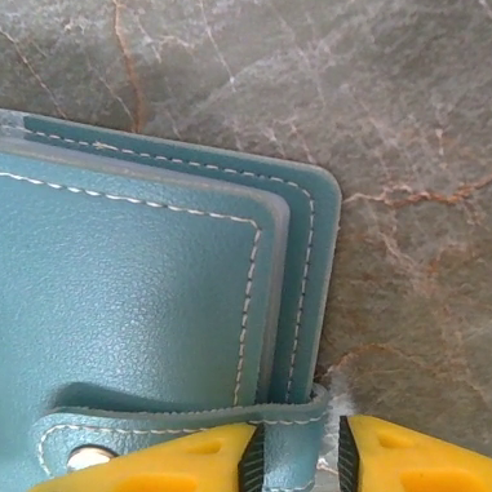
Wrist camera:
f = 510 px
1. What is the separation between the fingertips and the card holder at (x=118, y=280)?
about 0.044 metres
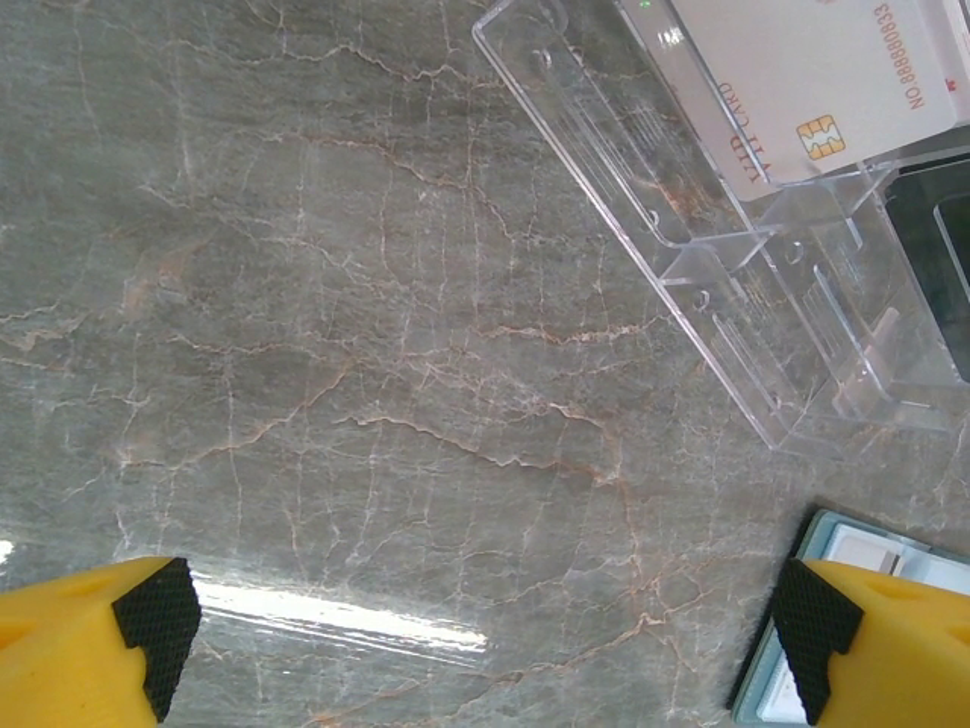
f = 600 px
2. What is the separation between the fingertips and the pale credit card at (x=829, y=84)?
about 0.146 metres
